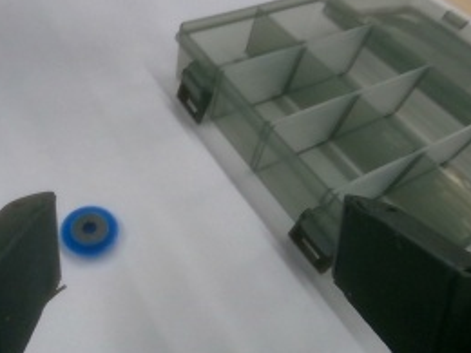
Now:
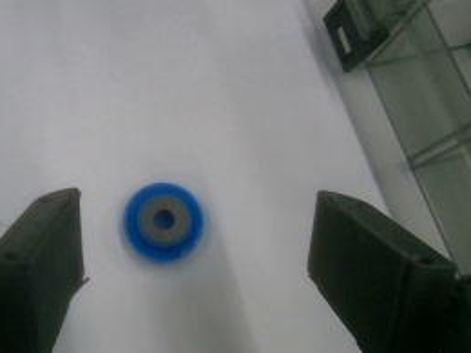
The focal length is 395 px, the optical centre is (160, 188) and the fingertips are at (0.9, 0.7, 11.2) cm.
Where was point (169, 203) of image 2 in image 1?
[93, 217]
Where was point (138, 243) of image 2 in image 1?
[71, 245]
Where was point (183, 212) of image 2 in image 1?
[103, 222]
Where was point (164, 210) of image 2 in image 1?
[89, 222]
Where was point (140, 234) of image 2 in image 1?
[72, 238]
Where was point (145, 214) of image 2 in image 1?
[76, 225]
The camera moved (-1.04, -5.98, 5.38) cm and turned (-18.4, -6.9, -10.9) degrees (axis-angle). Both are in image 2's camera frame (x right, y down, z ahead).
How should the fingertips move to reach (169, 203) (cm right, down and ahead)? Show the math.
In image 1: (93, 217)
Lens distortion: small
With the camera's turn undone = (93, 217) rotated by (18.4, 6.9, 10.9) degrees = (148, 80)
Parallax in y = 80 - 203 = -123 px
Pixels from centre = 80 - 188 = -108 px
Depth = (focal length * move down - pixels from centre * move ahead) / parallax = (395 * (-5.98) - (-108) * 5.38) / (-123) = (-2362.1 - (-581.04)) / (-123) = -1781.06 / (-123) = 14.5 cm
Right of the camera = (x - centre x) * depth / focal length = (169 - 160) * 14.5 / 395 = 0.3 cm
Down from the camera = (y - centre y) * depth / focal length = (203 - 188) * 14.5 / 395 = 0.6 cm
From the fingertips = (right, down, depth) - fingertips = (0.3, 0.6, 14.5) - (0.9, 0.7, 11.2) = (-0.6, -0.1, 3.3) cm
Between the fingers? no
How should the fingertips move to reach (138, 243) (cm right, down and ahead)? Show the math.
In image 1: (71, 245)
Lens distortion: small
With the camera's turn undone = (71, 245) rotated by (18.4, 6.9, 10.9) degrees = (122, 104)
Parallax in y = 104 - 243 = -139 px
Pixels from centre = 104 - 188 = -84 px
Depth = (focal length * move down - pixels from centre * move ahead) / parallax = (395 * (-5.98) - (-84) * 5.38) / (-139) = (-2362.1 - (-451.92)) / (-139) = -1910.18 / (-139) = 13.7 cm
Right of the camera = (x - centre x) * depth / focal length = (138 - 160) * 13.7 / 395 = -0.8 cm
Down from the camera = (y - centre y) * depth / focal length = (243 - 188) * 13.7 / 395 = 1.9 cm
From the fingertips = (right, down, depth) - fingertips = (-0.8, 1.9, 13.7) - (0.9, 0.7, 11.2) = (-1.7, 1.2, 2.5) cm
Between the fingers? no
